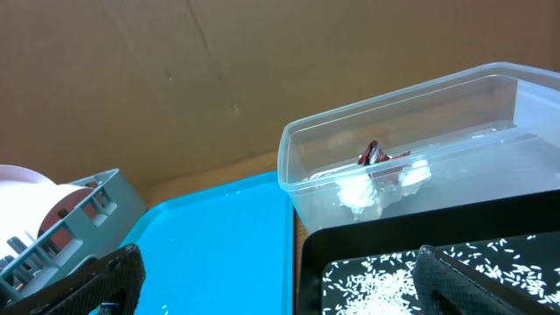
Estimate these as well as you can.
### What's the range from the camera to the surface at [456, 18]? I need it in inches. Reply in plain English.
It's about 20in away.

### how far is it the surface at [303, 294] to the surface at [253, 63]
I need it in inches. Reply in plain English.
17in

### Estimate the camera's range to the surface at [303, 294]. I need it in inches. Reply in plain English.
That's 10in.

### What's the depth to the surface at [207, 136]? I need it in inches. Reply in plain English.
The depth is 25in.

